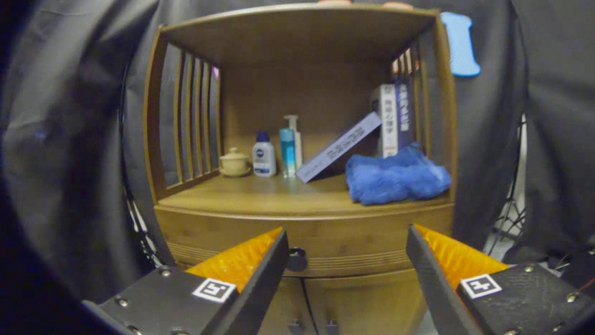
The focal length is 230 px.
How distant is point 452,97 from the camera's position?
295mm

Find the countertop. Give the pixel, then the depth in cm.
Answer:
(273, 197), 44.5 cm

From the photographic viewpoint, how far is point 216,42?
45.3 cm

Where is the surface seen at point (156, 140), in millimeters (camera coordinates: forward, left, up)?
(398, 280, 47)

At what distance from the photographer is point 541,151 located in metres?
0.577

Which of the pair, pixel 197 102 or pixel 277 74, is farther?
pixel 277 74

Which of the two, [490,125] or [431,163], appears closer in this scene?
[431,163]

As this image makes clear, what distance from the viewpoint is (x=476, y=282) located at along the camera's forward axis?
0.060m

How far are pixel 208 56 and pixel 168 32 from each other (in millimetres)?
189

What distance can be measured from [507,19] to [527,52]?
20.0cm

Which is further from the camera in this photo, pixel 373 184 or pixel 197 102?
pixel 197 102

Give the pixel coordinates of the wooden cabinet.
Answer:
[305,161]

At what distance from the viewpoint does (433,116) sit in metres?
0.401

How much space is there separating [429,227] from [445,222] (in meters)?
0.030

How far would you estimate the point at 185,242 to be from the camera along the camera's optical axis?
389 millimetres

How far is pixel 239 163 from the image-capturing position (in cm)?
63.2

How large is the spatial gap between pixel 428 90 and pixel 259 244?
0.448m

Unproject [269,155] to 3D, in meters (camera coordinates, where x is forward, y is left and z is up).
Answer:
(0.618, 0.076, 0.035)

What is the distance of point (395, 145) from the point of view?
49.8 cm

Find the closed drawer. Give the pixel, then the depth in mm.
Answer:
(345, 233), 344 mm
